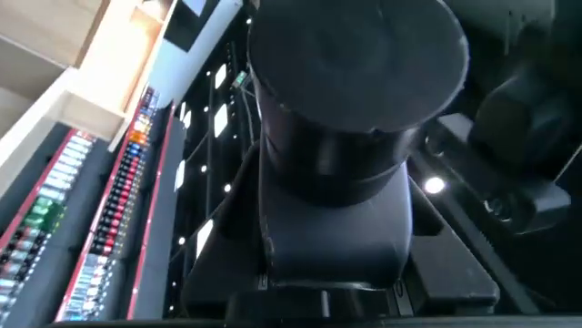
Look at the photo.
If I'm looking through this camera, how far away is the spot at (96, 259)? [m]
I'd estimate 2.855 m.

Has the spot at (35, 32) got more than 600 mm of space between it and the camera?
Yes.

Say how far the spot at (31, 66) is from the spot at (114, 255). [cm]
My estimate is 272.5 cm.

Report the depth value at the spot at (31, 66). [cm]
The camera is 78.2 cm from the spot at (31, 66).

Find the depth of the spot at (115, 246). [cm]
The spot at (115, 246) sits about 303.5 cm away.

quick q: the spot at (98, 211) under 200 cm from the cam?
No.

